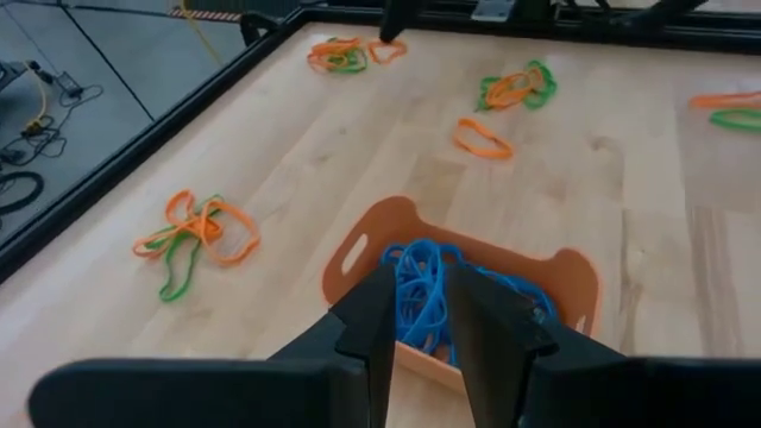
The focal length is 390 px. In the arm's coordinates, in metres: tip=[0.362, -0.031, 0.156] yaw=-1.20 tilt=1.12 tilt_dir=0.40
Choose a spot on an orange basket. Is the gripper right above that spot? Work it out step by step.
Orange basket: pixel (389, 225)
Where the gripper would land: below the picture
Error right in the picture ≈ -0.014 m
Error up in the picture ≈ 0.131 m
Picture right, in the arm's axes = (cos(yaw), sin(yaw)) = (cos(-1.20), sin(-1.20)) = (0.362, -0.932)
Picture up, in the arm's axes = (-sin(yaw), cos(yaw)) = (0.932, 0.362)
Move = error right * picture right + error up * picture up = -0.014 * (0.362, -0.932) + 0.131 * (0.932, 0.362) = (0.117, 0.060) m
Goal = tip + move = (0.362, -0.031) + (0.117, 0.060) = (0.479, 0.029) m
Distance to move = sqrt(0.117^2 + 0.060^2) = 0.131 m
Lined up (within 0.02 m)? 0.131 >= 0.02, so no
